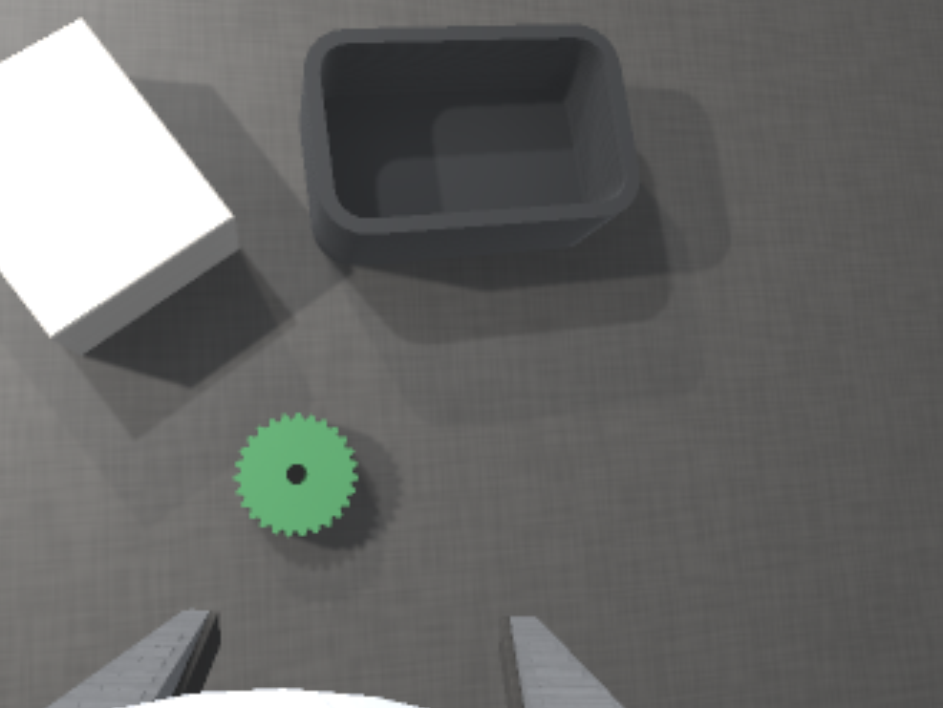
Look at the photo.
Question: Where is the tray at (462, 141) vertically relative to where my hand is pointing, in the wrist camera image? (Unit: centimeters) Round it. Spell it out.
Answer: up by seven centimetres

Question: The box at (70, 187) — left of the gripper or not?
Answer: yes

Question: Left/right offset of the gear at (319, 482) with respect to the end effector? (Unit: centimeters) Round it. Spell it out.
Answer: left by three centimetres

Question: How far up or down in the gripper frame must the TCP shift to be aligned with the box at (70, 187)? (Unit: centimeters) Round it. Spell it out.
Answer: up by six centimetres

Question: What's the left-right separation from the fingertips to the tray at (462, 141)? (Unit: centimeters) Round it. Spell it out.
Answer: right by three centimetres

